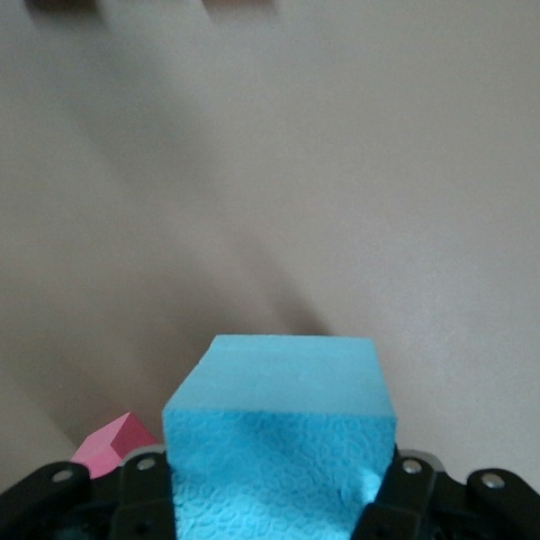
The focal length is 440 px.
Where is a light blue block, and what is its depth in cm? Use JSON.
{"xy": [280, 424], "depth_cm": 10.4}
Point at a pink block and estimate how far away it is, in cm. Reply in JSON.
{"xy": [102, 450], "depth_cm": 41.6}
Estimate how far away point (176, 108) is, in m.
0.396
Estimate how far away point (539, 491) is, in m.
0.546
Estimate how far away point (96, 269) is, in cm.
42.9
